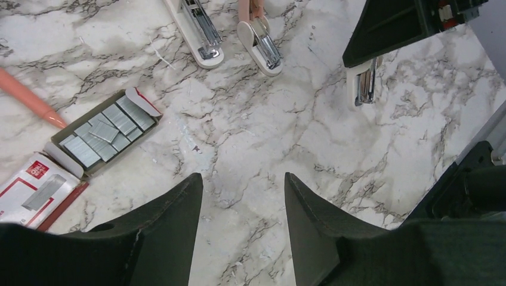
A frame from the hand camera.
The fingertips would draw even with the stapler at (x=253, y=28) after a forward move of 192 mm.
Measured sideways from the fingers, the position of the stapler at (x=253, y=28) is 7 mm to the right.
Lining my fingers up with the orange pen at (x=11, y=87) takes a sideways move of 174 mm to the left.
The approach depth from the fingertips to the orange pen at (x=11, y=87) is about 76 mm.
